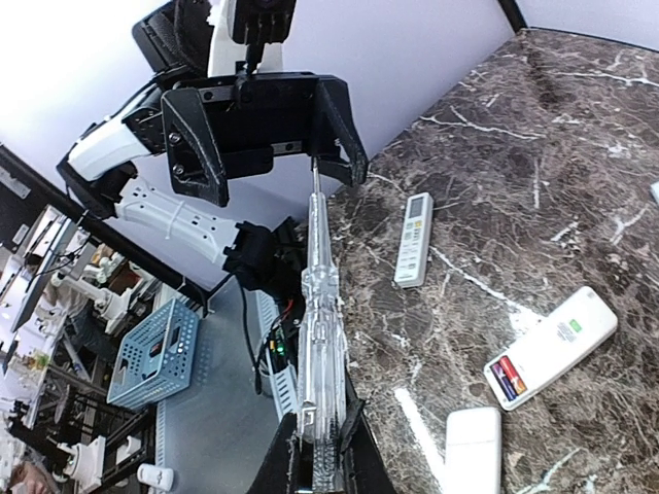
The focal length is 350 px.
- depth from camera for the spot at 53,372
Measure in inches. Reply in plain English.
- Measured from the camera, the spot at 53,372 is 90.5 inches away.
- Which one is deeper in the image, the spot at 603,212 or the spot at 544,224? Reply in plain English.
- Of the pair the spot at 544,224 and the spot at 603,212, the one farther out is the spot at 544,224.
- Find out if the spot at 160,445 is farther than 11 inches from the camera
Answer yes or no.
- Yes.
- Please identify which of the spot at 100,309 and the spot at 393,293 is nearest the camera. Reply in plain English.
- Depth-wise, of the spot at 100,309 and the spot at 393,293, the nearer is the spot at 393,293.
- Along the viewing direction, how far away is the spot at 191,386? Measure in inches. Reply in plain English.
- From the viewpoint of this photo, the spot at 191,386 is 25.9 inches away.
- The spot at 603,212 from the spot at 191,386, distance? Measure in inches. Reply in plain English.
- Measured point to point, the spot at 603,212 and the spot at 191,386 are 29.9 inches apart.
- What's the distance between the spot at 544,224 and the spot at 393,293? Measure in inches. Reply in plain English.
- distance from the spot at 544,224 to the spot at 393,293 is roughly 8.5 inches
